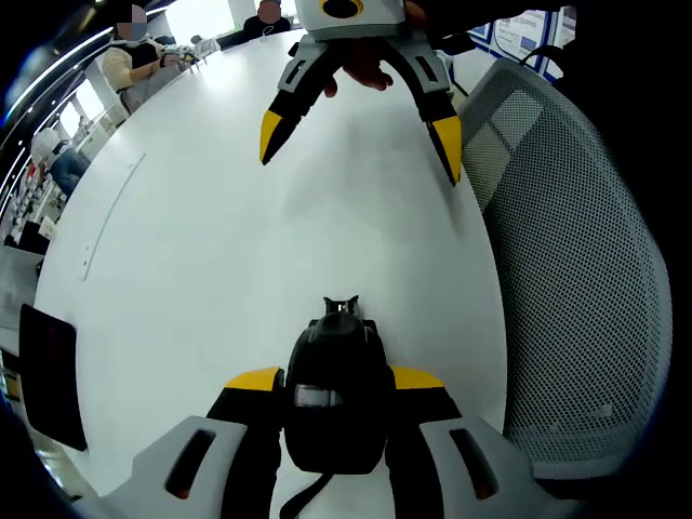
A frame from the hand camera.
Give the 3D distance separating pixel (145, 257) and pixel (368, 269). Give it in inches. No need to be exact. 11
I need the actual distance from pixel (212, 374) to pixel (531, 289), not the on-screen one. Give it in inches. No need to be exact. 12
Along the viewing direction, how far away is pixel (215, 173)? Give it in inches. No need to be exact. 10
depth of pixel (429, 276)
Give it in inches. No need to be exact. 7
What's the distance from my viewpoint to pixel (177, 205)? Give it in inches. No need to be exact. 9
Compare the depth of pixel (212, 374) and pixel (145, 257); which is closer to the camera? pixel (212, 374)
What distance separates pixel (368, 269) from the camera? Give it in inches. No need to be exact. 7
